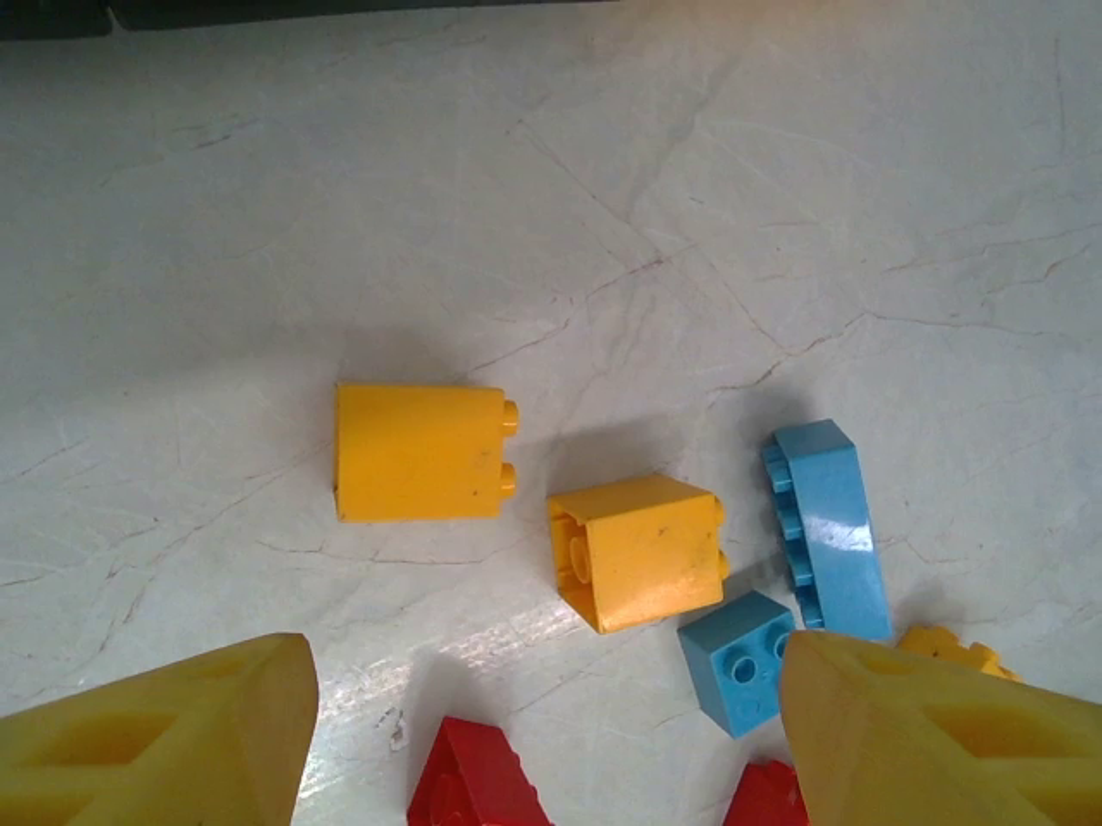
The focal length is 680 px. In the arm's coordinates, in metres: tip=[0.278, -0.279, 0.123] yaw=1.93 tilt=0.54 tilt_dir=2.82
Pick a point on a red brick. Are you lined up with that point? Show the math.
Red brick: pixel (474, 778)
Going straight down, the gripper lands at: (413, 524)
Error right in the picture ~ 0.009 m
Error up in the picture ~ -0.061 m
Picture right, in the arm's axes = (cos(yaw), sin(yaw)) = (cos(1.93), sin(1.93)) = (-0.352, 0.936)
Picture up, in the arm's axes = (-sin(yaw), cos(yaw)) = (-0.936, -0.352)
Move = error right * picture right + error up * picture up = 0.009 * (-0.352, 0.936) + (-0.061) * (-0.936, -0.352) = (0.054, 0.030) m
New position = tip + move = (0.278, -0.279) + (0.054, 0.030) = (0.332, -0.249) m
Length of the move = sqrt(0.054**2 + 0.030**2) = 0.062 m
Lined up (within 0.02 m)? 0.062 >= 0.02, so no
